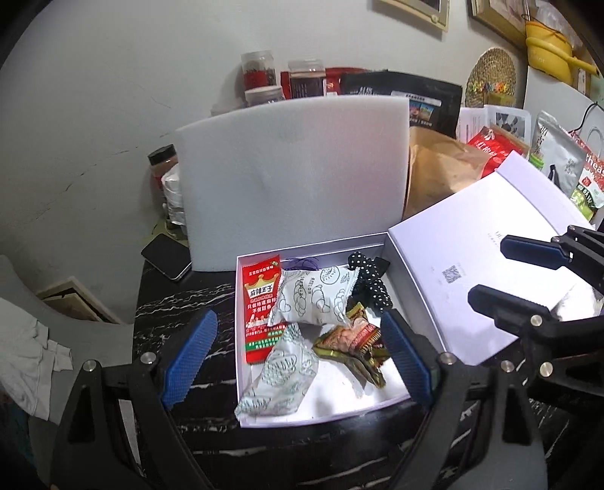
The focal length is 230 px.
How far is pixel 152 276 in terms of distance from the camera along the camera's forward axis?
38.1 centimetres

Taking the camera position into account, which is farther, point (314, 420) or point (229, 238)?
point (229, 238)

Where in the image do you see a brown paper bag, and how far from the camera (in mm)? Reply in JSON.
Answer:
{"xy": [441, 170], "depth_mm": 290}

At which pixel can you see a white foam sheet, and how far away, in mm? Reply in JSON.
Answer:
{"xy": [294, 177], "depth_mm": 305}

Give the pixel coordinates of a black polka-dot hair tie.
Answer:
(372, 283)

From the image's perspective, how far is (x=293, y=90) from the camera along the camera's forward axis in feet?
1.026

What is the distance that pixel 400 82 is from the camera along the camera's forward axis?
28.0cm

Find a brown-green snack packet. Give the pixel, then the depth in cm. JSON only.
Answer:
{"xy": [350, 339], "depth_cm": 23.5}

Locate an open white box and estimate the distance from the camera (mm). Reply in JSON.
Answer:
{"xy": [241, 377], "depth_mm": 211}

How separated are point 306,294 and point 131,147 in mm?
472

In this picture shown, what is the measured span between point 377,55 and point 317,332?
558mm

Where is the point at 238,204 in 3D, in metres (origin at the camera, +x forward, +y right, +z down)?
(0.332, -0.089, -0.058)

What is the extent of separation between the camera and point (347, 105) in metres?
0.242

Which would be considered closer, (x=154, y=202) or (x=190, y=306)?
(x=190, y=306)

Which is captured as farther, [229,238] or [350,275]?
[229,238]

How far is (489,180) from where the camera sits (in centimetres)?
26.7

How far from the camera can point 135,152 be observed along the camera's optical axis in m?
0.385

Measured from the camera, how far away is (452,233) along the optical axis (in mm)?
265

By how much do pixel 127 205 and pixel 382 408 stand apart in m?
0.648

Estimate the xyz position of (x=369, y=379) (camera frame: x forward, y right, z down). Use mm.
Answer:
(215, 78, 150)

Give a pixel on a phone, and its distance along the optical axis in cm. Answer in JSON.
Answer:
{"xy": [165, 256], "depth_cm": 40.3}

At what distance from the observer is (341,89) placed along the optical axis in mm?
381

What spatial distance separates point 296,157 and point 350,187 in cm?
8.1
